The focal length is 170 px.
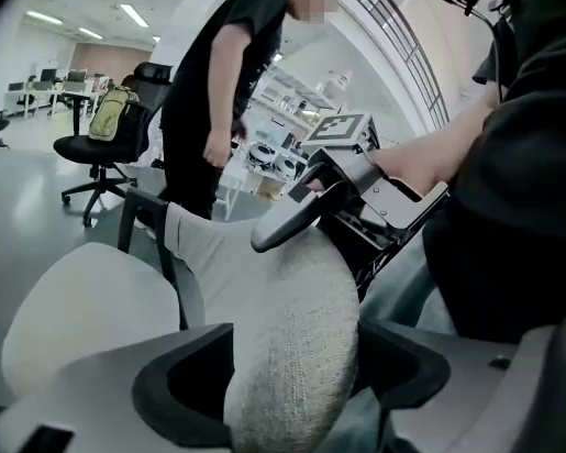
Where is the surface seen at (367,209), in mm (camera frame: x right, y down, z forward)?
(71, -15, 130)

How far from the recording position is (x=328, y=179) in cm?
14.9

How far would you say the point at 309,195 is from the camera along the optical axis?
0.147 m

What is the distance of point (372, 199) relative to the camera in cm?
12.8

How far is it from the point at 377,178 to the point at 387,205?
0.084 ft

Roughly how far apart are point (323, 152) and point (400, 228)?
0.319 feet

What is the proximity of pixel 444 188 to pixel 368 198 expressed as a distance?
66 mm

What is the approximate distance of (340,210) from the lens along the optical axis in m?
0.162

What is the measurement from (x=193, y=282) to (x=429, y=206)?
1.048m

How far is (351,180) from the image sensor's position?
131 mm

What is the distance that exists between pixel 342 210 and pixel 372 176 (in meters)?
0.046

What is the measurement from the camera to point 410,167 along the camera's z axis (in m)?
0.127

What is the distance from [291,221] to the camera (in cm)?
14.4

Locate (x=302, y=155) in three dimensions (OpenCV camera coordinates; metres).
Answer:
(0.272, -1.020, 2.284)

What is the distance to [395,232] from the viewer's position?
11.7 centimetres

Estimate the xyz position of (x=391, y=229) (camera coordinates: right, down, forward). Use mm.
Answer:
(87, 1, 117)

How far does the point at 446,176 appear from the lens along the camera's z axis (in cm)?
11.0

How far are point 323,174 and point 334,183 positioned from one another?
1.4 centimetres
